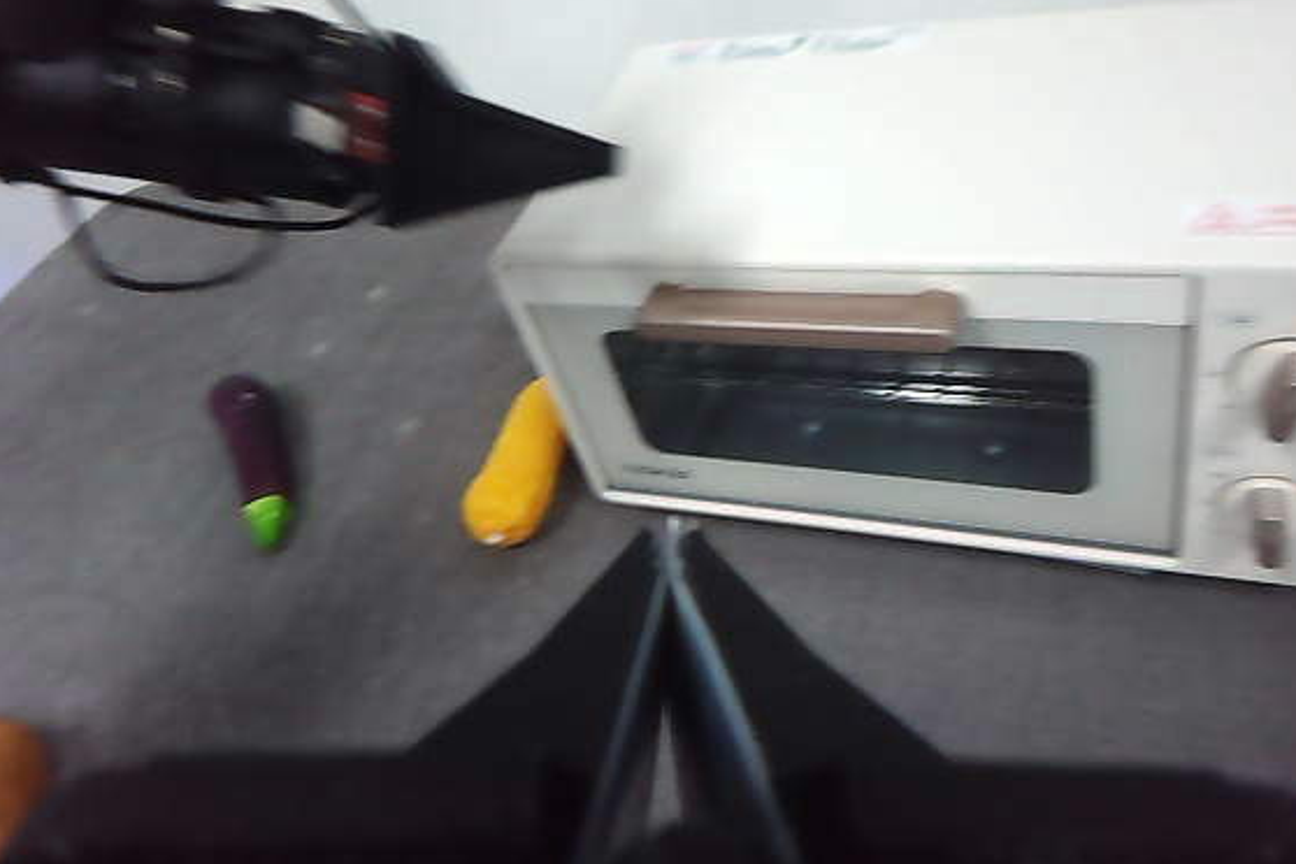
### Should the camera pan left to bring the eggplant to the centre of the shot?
yes

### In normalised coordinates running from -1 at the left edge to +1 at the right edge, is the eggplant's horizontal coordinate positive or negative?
negative

